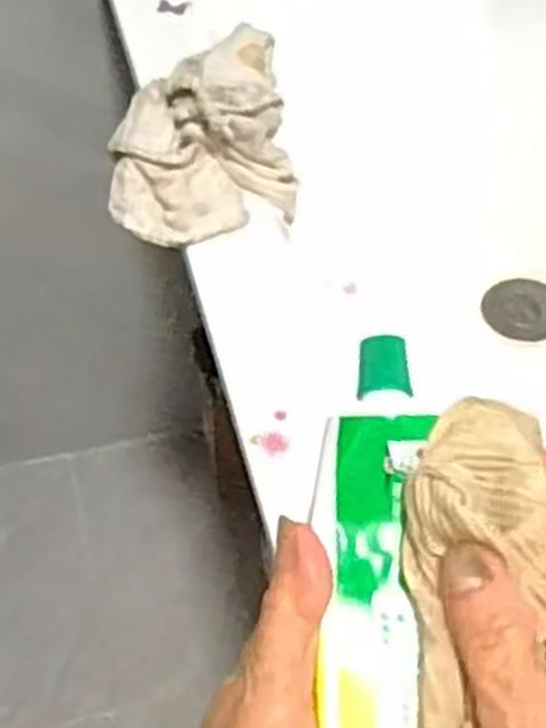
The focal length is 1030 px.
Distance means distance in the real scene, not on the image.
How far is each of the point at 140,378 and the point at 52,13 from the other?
0.52 m

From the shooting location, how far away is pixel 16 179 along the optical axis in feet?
3.90

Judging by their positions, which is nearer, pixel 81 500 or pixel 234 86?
pixel 234 86

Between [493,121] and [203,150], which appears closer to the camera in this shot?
[203,150]

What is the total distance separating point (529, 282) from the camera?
0.82 meters

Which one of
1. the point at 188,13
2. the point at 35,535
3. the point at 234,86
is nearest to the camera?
the point at 234,86

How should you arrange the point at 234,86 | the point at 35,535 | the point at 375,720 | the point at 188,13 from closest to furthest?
the point at 375,720, the point at 234,86, the point at 188,13, the point at 35,535

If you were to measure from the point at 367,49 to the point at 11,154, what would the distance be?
480 mm

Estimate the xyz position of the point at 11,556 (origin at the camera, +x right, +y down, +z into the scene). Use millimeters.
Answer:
(-354, 261, 1368)

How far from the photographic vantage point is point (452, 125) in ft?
2.81

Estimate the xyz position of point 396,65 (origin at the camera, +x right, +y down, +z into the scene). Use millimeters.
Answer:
(97, -238, 852)

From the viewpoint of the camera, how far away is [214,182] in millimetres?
689

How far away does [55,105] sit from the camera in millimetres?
1116

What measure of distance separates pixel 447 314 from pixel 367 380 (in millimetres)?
469

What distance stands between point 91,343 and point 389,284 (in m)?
0.66

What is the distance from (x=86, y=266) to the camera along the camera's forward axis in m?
1.29

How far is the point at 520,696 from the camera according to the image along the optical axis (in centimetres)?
27.6

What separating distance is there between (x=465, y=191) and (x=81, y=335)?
66.0 cm

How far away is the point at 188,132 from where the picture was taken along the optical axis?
2.291 ft

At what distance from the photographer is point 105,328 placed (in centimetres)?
135.8

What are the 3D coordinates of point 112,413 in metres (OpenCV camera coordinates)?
(-0.225, 0.070, 1.433)

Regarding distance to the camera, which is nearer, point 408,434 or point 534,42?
point 408,434

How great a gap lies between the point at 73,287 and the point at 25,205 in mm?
136
